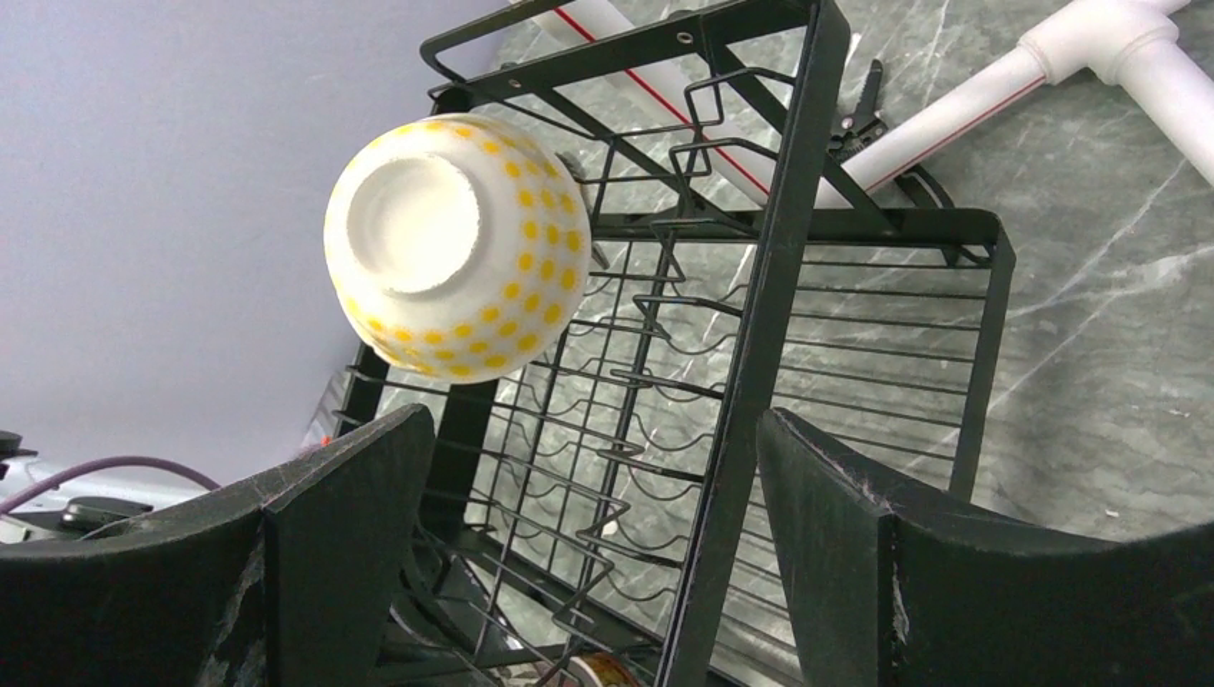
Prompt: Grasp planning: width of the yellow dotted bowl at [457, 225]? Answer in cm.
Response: About 10.4 centimeters

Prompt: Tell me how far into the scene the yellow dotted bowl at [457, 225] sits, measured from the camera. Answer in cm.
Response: About 22.9 centimeters

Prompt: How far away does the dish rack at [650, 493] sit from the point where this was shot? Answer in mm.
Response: About 470 millimeters

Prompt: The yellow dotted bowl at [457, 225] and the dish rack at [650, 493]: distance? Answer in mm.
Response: About 300 millimeters

